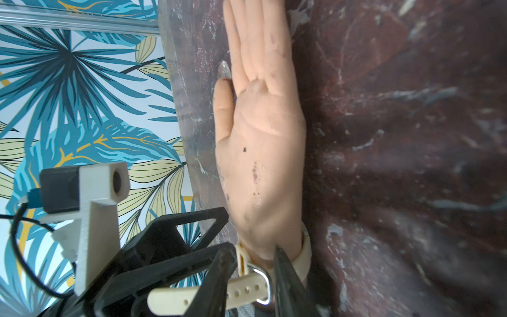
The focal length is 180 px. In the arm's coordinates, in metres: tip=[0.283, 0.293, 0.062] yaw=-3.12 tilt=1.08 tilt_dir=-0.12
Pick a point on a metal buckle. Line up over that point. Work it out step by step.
Metal buckle: pixel (268, 277)
Going straight down, the gripper lands at: (266, 249)
Gap right in the image ≈ 0.006 m
Gap up in the image ≈ -0.011 m
Image right, in the arm's axes = (cos(yaw), sin(yaw)) = (cos(-3.12), sin(-3.12)) = (-1.000, -0.022)
Image up, in the arm's axes = (-sin(yaw), cos(yaw)) = (0.022, -1.000)
Move = gap right × image right + gap up × image up = 0.006 × (-1.000, -0.022) + (-0.011) × (0.022, -1.000) = (-0.006, 0.011) m
Target = tip + move = (0.283, 0.293) + (-0.006, 0.011) = (0.277, 0.304) m
Length of the move = √((-0.006)² + 0.011²) = 0.013 m
Already lined up (within 0.02 m)? 0.013 < 0.02, so yes
